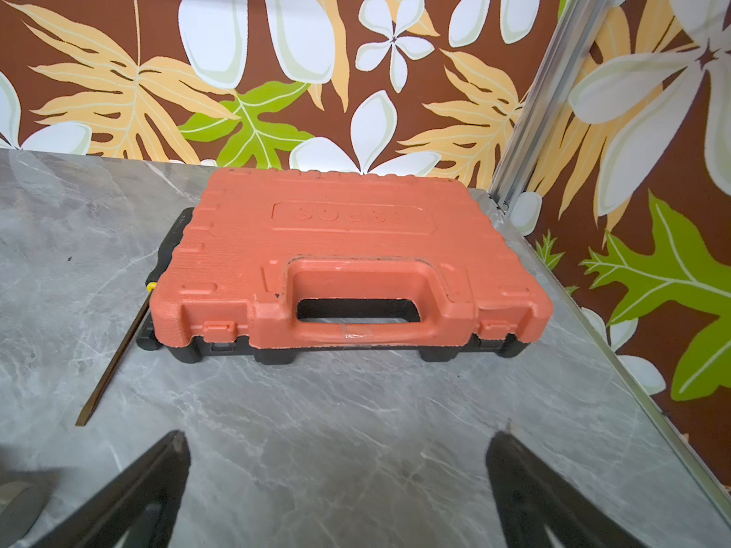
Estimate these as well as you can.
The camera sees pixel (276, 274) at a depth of 0.200 m.
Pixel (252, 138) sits 0.432 m from the camera.
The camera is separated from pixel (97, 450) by 0.161 m.
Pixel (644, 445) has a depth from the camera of 0.225 m.
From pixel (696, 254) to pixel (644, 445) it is 0.162 m.
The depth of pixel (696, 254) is 0.284 m.
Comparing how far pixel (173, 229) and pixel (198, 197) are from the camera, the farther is pixel (198, 197).
